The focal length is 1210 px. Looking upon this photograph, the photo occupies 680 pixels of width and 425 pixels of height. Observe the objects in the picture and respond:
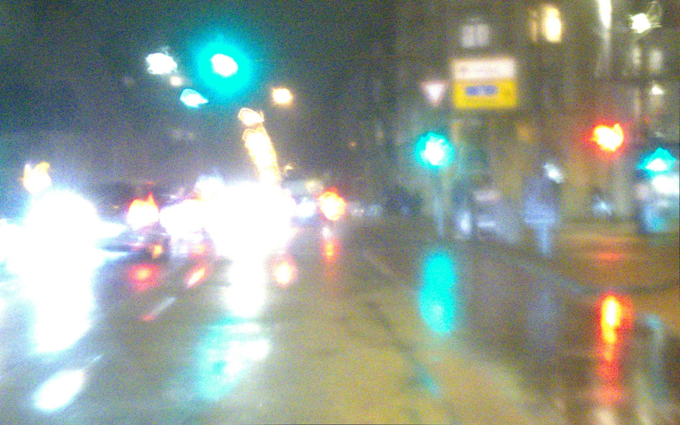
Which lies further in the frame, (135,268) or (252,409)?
(135,268)

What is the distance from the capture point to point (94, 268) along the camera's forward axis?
2727cm

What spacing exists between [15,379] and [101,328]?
378 cm

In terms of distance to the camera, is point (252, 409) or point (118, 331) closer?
point (252, 409)

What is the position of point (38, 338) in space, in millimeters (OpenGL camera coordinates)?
(-3160, -1361, -12815)

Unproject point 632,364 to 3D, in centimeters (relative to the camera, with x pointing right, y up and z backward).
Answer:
(245, -129, -1012)

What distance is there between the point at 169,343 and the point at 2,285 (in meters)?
11.9

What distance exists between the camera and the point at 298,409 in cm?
823

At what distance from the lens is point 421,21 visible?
3553 centimetres

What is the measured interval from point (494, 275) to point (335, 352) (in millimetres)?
18388

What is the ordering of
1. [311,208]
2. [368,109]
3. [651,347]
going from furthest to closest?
[311,208]
[368,109]
[651,347]

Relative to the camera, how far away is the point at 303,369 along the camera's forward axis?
10310 mm

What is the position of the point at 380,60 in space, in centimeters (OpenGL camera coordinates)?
(126, 437, -3597)

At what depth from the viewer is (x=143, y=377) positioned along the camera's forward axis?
32.4 ft

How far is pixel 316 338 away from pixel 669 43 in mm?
54677

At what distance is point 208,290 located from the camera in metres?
18.6

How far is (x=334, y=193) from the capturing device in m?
39.0

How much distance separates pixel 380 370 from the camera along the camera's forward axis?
10091 millimetres

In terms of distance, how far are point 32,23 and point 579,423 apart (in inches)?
1449

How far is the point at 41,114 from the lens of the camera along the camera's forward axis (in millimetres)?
39037

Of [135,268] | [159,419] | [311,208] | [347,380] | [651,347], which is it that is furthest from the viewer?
[311,208]

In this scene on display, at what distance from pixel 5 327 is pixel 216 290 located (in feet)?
16.0
